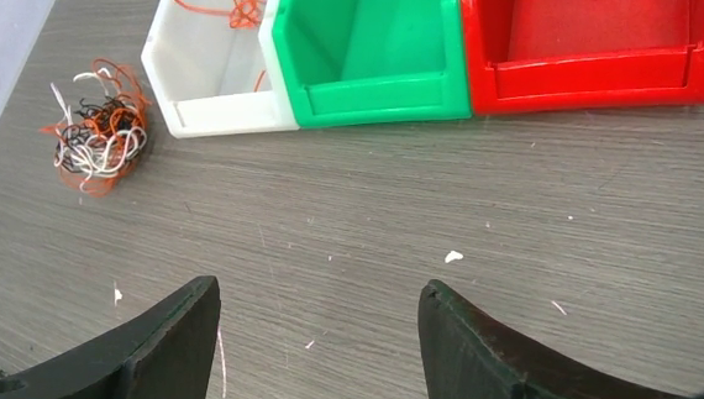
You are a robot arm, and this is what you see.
Estimate the camera's range to point (x=670, y=358). -> 25.6 centimetres.
Depth check: which is nearer the camera, point (x=523, y=337) or point (x=196, y=314)? -> Point (x=523, y=337).
Compute the norm of the vector from point (x=416, y=14) to point (x=196, y=314). -> 33.2 centimetres.
Tell me whether point (x=416, y=14) is closer to the camera than point (x=21, y=38). (yes/no) -> Yes.
